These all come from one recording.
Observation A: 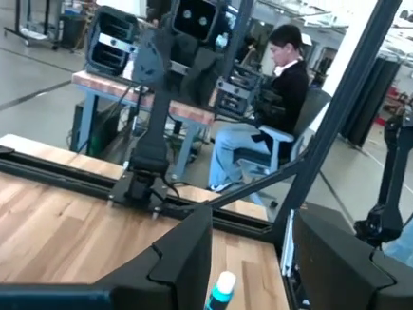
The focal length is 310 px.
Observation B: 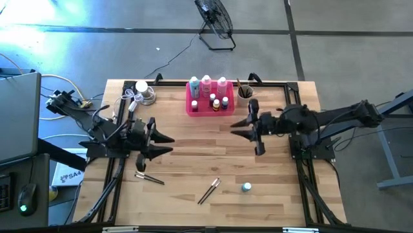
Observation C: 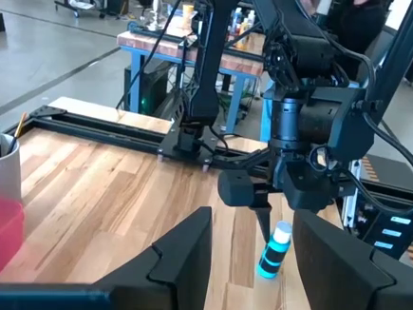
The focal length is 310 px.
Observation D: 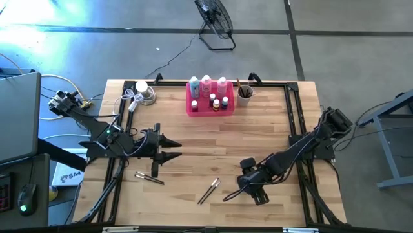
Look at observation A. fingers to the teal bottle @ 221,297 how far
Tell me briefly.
roughly 16.5 in
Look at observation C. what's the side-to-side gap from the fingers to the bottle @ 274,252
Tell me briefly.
I'd say 2.4 in right.
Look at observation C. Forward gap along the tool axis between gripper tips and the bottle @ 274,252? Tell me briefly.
Close to 11.7 in.
